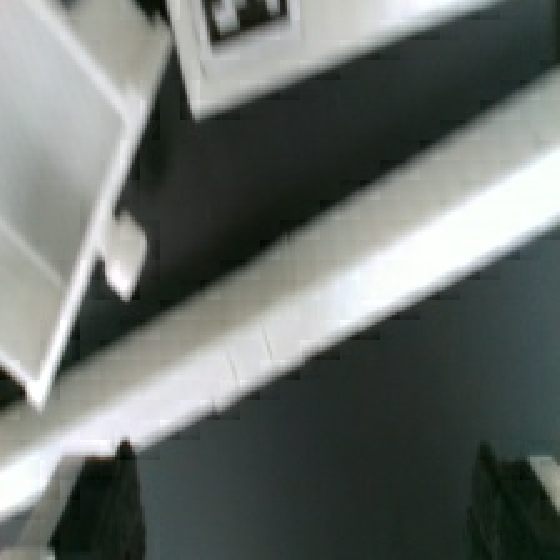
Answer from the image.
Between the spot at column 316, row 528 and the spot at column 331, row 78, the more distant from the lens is the spot at column 316, row 528.
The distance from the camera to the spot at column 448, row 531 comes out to two hundred ninety-two millimetres.
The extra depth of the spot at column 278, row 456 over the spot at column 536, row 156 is one hundred one millimetres.
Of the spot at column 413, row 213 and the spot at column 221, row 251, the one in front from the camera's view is the spot at column 413, row 213.
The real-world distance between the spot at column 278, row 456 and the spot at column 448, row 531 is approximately one hundred thirty-two millimetres.
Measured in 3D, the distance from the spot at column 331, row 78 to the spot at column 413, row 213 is fifty-two millimetres.
